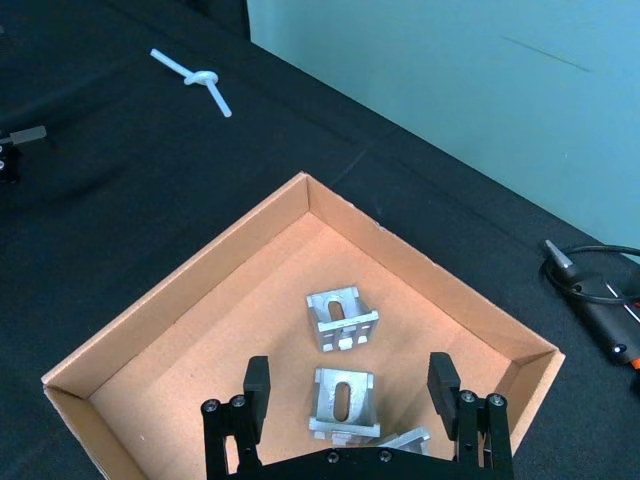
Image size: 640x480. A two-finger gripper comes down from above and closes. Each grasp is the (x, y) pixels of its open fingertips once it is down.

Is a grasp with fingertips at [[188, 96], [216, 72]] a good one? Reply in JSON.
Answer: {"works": true}

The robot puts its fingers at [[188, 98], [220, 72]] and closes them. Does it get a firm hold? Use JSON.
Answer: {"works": true}

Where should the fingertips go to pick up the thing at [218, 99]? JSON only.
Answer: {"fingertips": [[180, 98], [208, 67]]}

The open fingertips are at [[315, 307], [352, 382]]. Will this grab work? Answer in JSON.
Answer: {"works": true}

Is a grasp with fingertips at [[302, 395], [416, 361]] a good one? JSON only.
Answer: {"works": false, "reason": "misses"}

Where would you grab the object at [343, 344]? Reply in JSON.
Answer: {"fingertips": [[290, 358], [396, 320]]}

